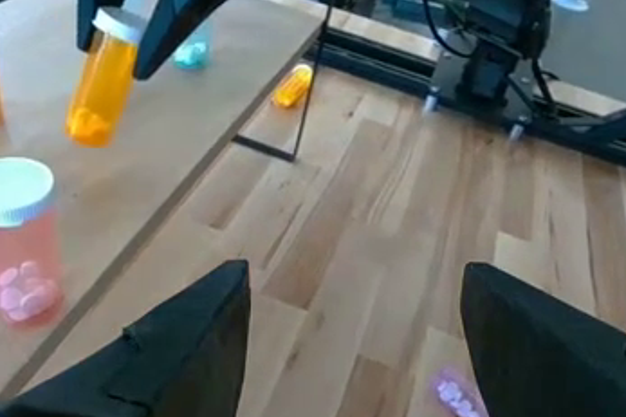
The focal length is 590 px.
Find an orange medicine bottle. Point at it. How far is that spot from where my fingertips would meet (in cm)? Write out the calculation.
Where the fingertips would meet: pixel (368, 291), depth ≈ 11.0 cm
Orange medicine bottle: pixel (105, 85), depth ≈ 27.5 cm
Ahead = object depth − fingertip depth = 27.5 − 11.0 = 16.5 cm
Right of the fingertips ≈ -10.8 cm
Down from the fingertips ≈ -6.8 cm
Straight-line distance = √(ahead² + right² + down²) = √(16.5² + (-10.8)² + (-6.8)²) = 20.9 cm
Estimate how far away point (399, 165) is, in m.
0.602
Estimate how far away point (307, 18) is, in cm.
47.4
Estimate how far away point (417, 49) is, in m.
0.819
